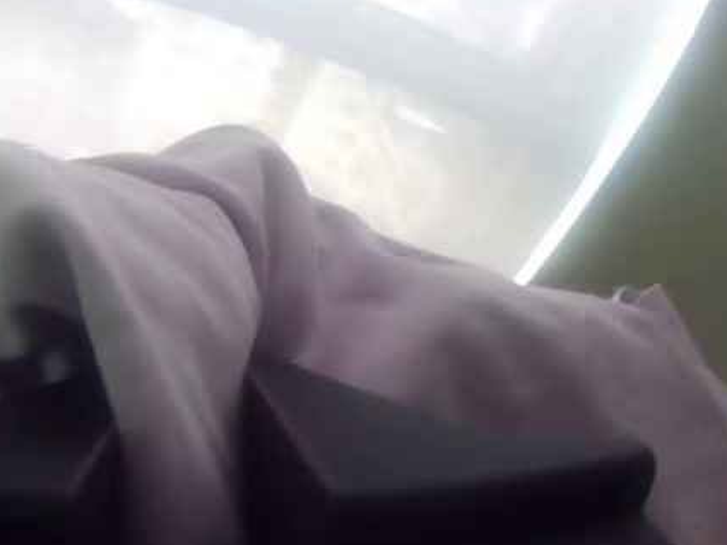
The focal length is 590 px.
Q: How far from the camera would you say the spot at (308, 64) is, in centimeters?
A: About 47.5 centimeters
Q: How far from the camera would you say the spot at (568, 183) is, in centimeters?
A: About 58.5 centimeters
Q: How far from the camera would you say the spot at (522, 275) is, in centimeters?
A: About 65.8 centimeters
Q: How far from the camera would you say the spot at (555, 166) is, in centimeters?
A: About 56.9 centimeters
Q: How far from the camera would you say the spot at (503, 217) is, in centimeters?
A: About 60.2 centimeters
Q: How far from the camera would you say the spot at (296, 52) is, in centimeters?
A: About 46.7 centimeters
